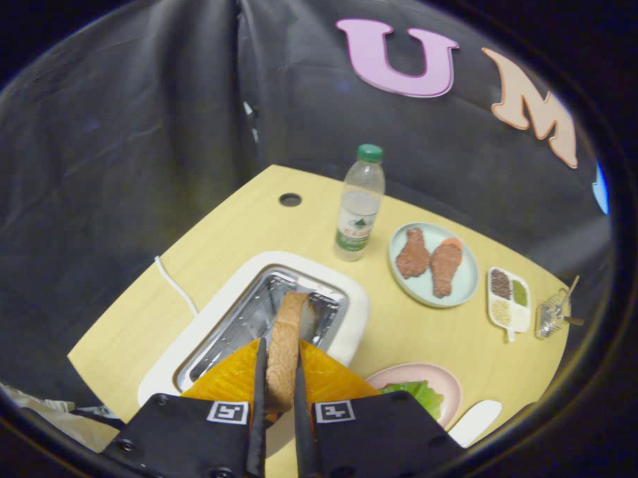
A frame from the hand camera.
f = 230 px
For my depth test, please say which of point (247,232) and point (124,339) is the farther object. My answer is point (247,232).
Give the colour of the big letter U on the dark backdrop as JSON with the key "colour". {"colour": "purple"}
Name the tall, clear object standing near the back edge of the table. a plastic bottle
Of the pink plate near (448,385) and point (388,112), which sits deeper in the scene? Point (388,112) sits farther back.
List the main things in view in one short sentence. A gripper holding a brown item, a white-rimmed metal appliance, a bottle, a plate of meat, a plate of greens, a small divided dish and large letters on a dark backdrop are in view.
Tell me the depth offset from the spot near (255,319) to the leafy greens near (420,395). 2 inches farther.
